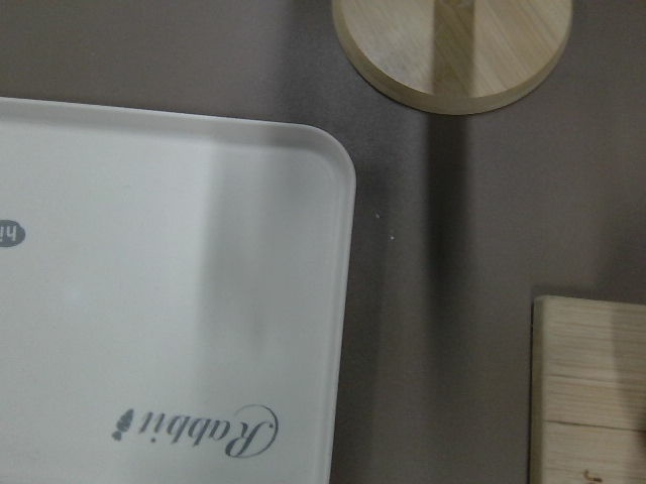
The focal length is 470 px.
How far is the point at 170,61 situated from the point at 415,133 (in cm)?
16.2

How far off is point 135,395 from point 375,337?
5.29 inches

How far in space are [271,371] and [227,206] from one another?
98 mm

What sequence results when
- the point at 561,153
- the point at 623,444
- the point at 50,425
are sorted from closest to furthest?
the point at 623,444 < the point at 50,425 < the point at 561,153

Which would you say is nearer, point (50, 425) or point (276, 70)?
point (50, 425)

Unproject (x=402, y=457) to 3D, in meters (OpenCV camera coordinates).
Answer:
(0.041, 0.114, 0.244)

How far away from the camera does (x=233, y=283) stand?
10.43 inches

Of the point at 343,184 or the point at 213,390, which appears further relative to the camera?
the point at 343,184

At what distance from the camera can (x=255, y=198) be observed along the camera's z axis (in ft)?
0.90

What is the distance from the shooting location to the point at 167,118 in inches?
11.33

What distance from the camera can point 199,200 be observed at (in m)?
0.28

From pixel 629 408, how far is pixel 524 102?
18.0 centimetres

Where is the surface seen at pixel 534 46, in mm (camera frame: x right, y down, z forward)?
(126, -116, 279)

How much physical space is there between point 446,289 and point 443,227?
3.6 cm

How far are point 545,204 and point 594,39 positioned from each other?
115 mm

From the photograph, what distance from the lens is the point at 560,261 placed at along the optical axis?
0.26 meters

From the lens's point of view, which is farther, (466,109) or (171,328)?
(466,109)

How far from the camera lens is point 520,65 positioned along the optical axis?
27.6 centimetres

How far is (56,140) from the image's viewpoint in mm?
287

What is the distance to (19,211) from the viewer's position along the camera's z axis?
0.28 metres

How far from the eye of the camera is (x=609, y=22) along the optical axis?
0.968 ft

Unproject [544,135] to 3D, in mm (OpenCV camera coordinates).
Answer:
(132, -63, 280)

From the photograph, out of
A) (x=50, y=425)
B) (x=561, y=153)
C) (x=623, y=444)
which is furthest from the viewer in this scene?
(x=561, y=153)
